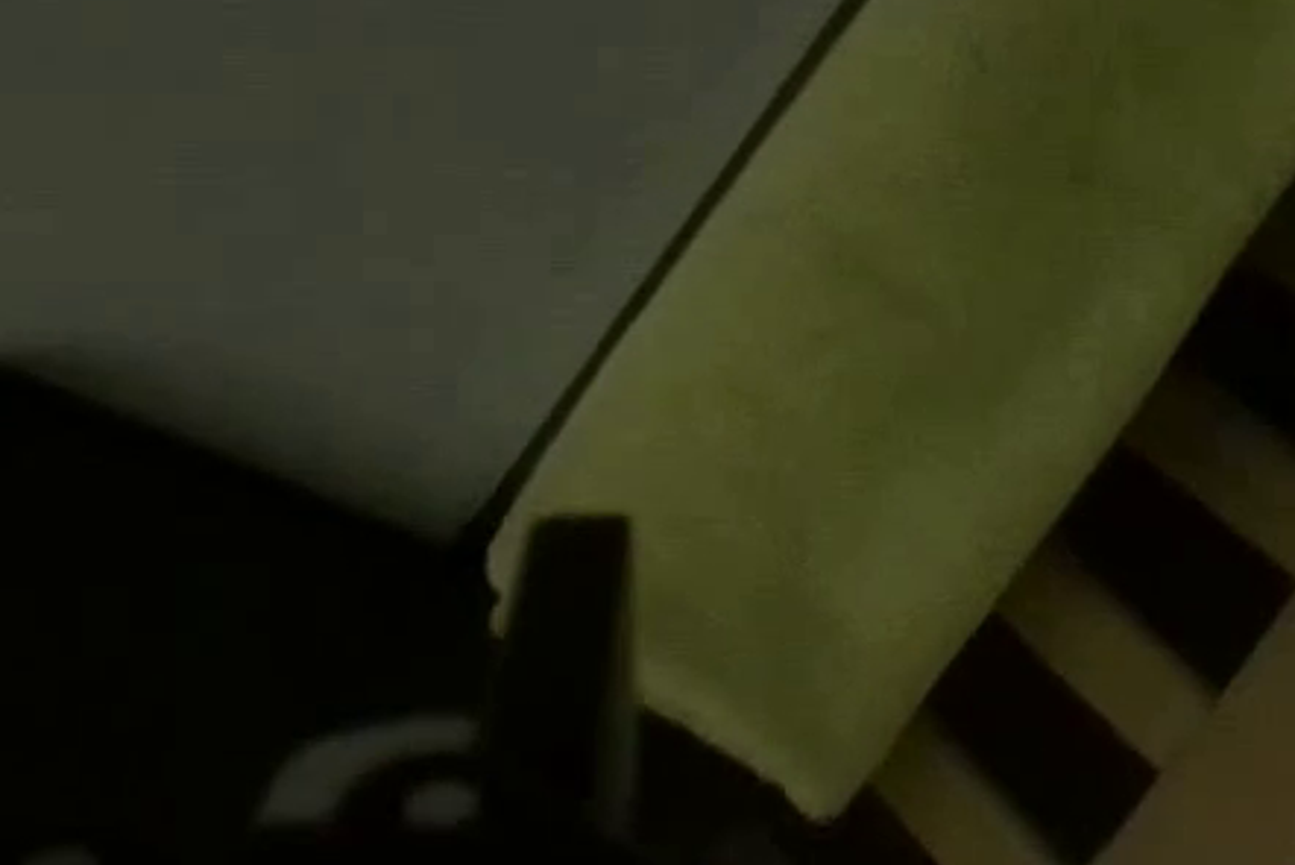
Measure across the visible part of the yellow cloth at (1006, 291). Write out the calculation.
True size ≈ 9.4 cm
Edge pixels: (774, 127), (1147, 391)
Size in pixels = √((1147 - 774)² + (391 - 127)²) = 457 px
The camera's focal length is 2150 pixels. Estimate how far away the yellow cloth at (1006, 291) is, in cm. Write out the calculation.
Depth = focal length × true size / size in pixels = 2150 × 9.4 / 457 = 44.2 cm
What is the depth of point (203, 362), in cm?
38.7
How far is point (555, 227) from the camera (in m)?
0.41
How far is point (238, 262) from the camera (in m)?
0.38
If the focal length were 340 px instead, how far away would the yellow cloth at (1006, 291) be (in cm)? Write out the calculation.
Depth = focal length × true size / size in pixels = 340 × 9.4 / 457 = 7.0 cm
